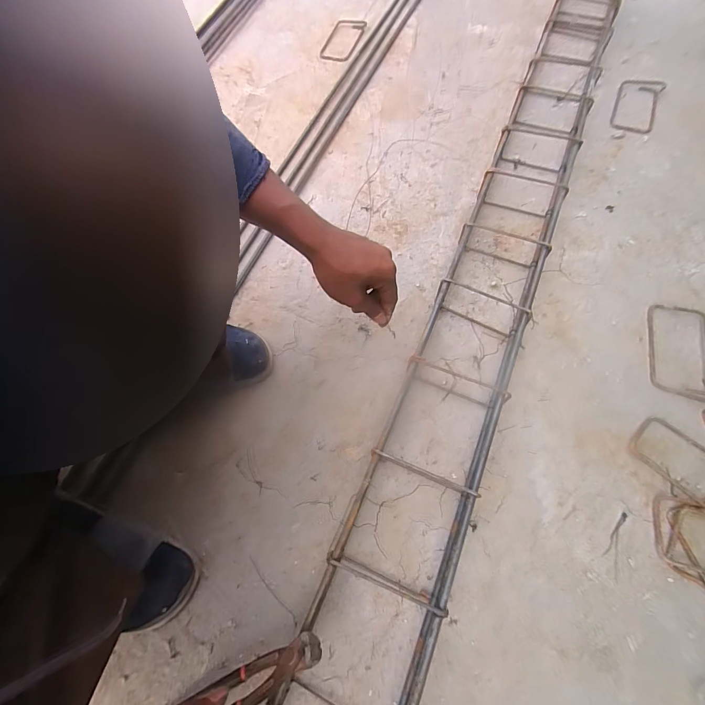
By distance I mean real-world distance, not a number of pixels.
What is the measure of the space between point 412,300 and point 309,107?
0.58m

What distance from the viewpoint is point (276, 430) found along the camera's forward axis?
0.55 metres

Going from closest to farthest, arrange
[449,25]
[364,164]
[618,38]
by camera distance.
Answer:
[364,164], [618,38], [449,25]

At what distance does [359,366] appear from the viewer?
1.917ft

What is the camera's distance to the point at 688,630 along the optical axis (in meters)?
0.42

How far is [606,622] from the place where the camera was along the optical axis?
427 millimetres

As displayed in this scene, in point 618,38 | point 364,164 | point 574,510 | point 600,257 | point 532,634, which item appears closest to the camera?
point 532,634

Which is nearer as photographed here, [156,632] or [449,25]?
[156,632]

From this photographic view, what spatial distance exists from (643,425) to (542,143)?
607 mm

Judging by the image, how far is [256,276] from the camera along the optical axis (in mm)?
661

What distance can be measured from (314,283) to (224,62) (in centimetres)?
76.2

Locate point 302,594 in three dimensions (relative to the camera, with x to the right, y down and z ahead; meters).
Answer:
(-0.064, 0.310, 0.454)

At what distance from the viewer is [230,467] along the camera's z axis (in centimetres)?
52.8

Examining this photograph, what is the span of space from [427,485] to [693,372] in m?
0.45

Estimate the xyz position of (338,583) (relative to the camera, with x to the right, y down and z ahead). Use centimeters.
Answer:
(-1.8, 29.9, 45.9)

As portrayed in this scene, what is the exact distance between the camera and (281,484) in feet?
1.69

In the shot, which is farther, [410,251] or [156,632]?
[410,251]

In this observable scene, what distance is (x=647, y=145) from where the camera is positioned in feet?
2.46

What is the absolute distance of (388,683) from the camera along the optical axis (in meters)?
0.42

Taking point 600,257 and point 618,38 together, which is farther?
point 618,38

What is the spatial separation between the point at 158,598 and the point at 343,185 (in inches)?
30.03

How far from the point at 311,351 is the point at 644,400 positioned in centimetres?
51.8

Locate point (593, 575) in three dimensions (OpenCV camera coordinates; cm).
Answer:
(30.4, 28.1, 44.6)
